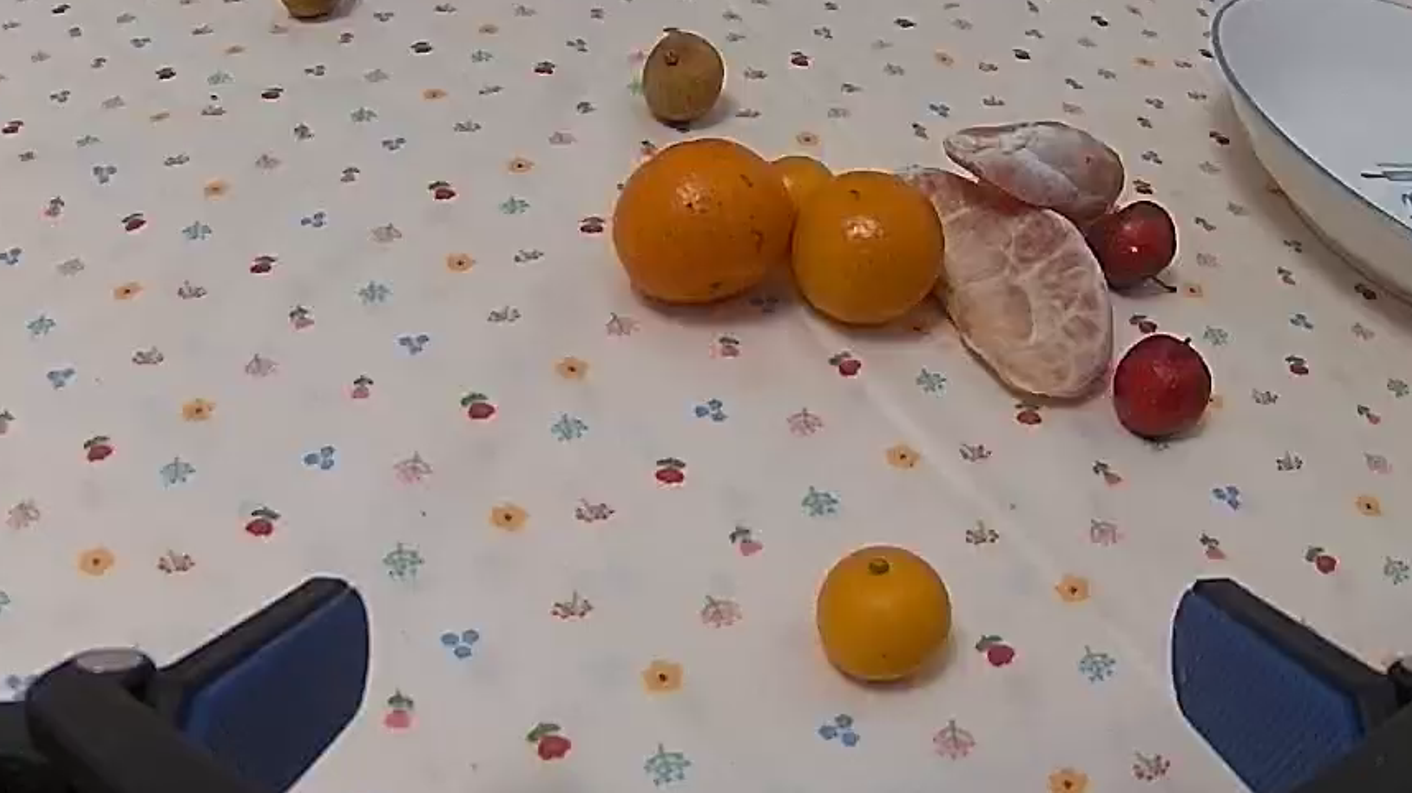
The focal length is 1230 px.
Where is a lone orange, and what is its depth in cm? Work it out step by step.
Position in the image: (881, 612)
Opposite edges: (883, 545), (883, 686)
Apparent span = 686 - 545 = 141 px
Physical span: about 2.7 cm
Depth = focal length * physical span / apparent span = 1230 * 2.7 / 141 = 23.6 cm
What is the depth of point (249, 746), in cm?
10.8
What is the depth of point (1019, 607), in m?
0.250
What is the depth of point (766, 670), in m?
0.231
